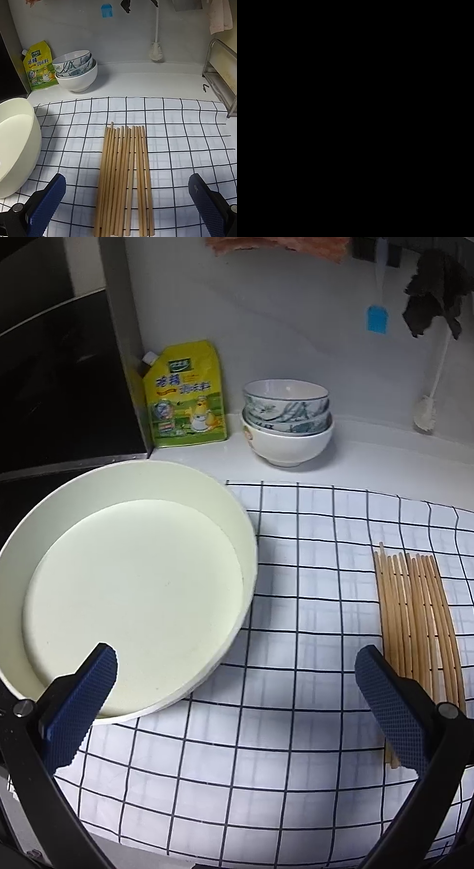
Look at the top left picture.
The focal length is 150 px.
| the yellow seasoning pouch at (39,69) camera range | 49.8 centimeters. |
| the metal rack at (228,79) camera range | 34.5 centimeters. |
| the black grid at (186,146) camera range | 30.7 centimeters. |
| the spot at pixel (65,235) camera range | 20.2 centimeters. |
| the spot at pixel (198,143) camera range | 30.9 centimeters. |
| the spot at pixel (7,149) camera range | 32.2 centimeters. |
